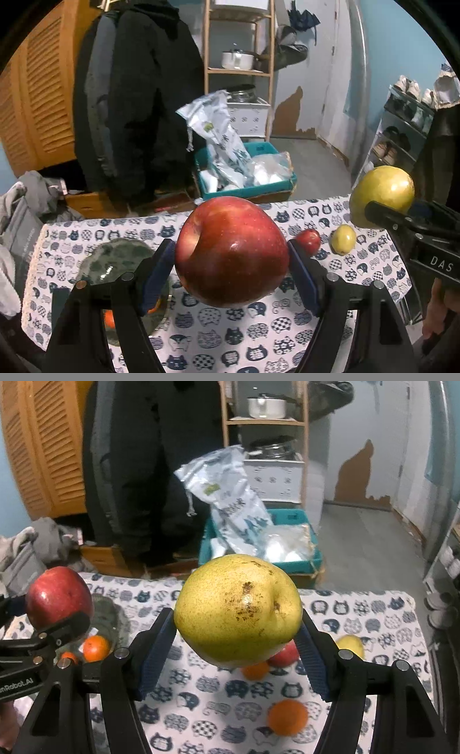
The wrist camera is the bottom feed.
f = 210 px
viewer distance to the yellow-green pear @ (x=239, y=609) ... 8.2 centimeters
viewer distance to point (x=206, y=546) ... 66.7 centimeters
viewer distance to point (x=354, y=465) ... 126.4 centimeters
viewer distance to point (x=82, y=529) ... 98.4 centimeters
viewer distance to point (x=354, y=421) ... 102.8 centimeters
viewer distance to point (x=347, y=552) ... 109.3 centimeters
